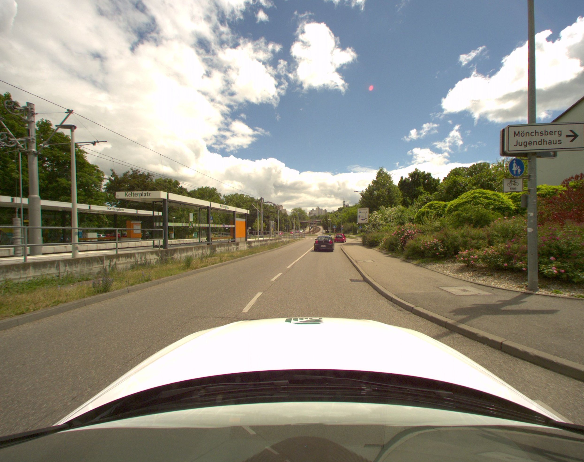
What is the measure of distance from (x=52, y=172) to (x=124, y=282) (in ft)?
94.1

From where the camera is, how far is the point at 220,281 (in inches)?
292

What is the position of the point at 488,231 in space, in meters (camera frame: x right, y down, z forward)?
(7.96, 0.00, 8.86)

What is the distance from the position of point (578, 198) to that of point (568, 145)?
431 cm

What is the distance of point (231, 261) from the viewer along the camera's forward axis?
11.9m

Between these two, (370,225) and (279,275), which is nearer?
(279,275)

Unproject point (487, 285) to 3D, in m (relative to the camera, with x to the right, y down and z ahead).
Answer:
(5.02, 1.38, 5.64)

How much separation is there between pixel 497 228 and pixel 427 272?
154 inches

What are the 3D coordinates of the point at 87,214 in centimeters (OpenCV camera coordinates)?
(-2728, -213, 3152)

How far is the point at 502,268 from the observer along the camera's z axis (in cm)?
661

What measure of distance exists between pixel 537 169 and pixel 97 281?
123 ft

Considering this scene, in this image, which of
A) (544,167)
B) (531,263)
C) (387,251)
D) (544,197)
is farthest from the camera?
(544,167)

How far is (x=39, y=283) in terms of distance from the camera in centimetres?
605

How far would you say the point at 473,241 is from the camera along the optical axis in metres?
8.60

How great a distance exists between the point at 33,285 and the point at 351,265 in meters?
11.0

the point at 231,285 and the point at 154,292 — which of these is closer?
the point at 154,292

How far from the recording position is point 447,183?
2499 cm

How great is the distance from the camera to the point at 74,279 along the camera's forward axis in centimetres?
698

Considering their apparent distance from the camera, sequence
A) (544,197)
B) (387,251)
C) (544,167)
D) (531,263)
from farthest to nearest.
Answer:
1. (544,167)
2. (387,251)
3. (544,197)
4. (531,263)

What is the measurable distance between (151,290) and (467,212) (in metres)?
14.1

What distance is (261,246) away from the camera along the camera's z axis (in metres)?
22.4

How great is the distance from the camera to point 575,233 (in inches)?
212
